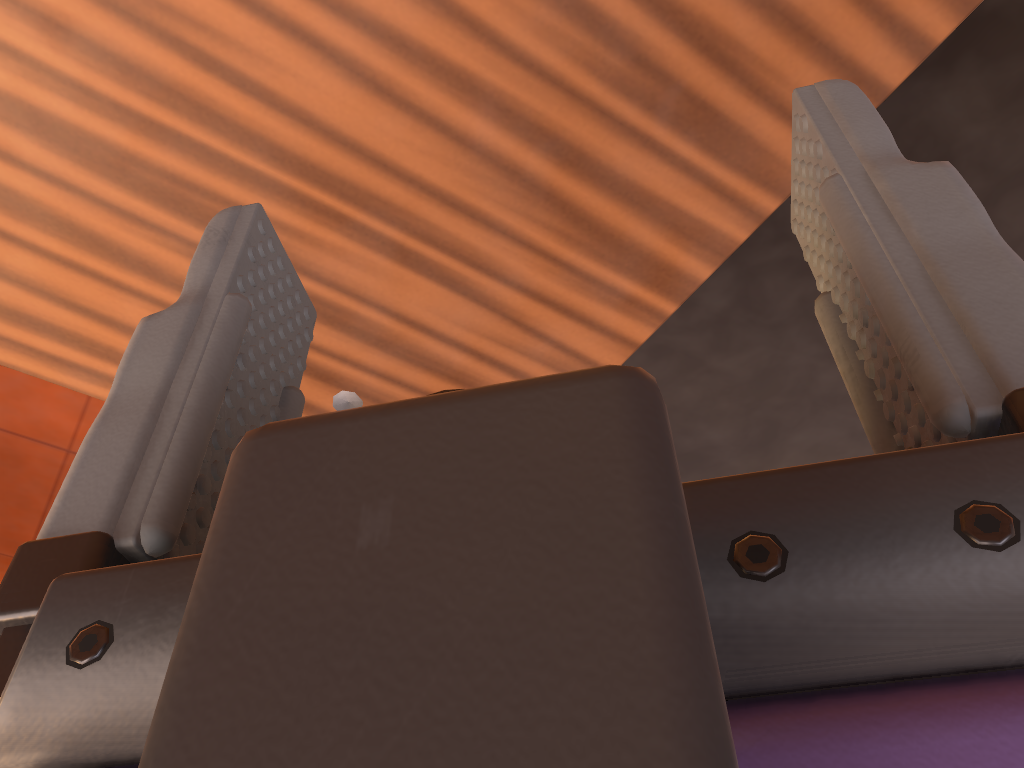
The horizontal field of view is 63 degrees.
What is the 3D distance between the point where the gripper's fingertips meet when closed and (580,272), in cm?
19.6

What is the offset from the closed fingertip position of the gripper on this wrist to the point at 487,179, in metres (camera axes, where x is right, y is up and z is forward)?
(-0.013, 0.046, 0.162)

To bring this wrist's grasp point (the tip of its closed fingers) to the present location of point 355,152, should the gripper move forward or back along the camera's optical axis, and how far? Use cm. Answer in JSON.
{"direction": "forward", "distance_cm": 15.3}

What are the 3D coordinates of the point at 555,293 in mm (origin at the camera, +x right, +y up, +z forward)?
(19, 39, 357)

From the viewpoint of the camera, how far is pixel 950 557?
0.064 m

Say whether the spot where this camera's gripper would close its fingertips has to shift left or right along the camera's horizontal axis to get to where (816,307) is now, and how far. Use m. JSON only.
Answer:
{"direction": "right", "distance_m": 0.046}

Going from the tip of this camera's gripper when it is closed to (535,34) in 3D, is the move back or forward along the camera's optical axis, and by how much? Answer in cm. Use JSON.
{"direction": "forward", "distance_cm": 12.3}

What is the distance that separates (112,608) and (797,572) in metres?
0.063

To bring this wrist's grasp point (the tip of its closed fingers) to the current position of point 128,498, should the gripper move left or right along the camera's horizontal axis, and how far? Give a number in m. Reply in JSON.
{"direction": "left", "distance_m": 0.052}

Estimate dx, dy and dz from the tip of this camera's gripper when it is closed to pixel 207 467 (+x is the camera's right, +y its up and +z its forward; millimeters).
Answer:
(-47, -44, -36)

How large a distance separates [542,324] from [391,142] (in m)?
0.107

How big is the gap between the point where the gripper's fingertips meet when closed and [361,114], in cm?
16.7

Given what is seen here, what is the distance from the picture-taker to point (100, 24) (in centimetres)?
27.4

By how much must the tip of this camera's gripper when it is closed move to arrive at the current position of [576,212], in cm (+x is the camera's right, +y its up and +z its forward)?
(2.2, 3.6, 17.3)

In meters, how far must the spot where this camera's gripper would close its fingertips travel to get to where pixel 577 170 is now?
0.168

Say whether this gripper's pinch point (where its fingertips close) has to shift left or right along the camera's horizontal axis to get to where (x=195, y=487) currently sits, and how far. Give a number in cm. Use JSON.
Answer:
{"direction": "left", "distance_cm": 4.7}

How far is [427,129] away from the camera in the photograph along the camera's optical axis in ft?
0.990

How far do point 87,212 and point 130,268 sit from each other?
0.028 meters

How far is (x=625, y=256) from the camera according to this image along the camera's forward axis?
34.3 cm

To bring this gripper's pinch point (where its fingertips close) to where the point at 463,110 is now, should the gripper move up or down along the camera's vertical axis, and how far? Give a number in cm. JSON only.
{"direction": "up", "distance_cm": 6.6}
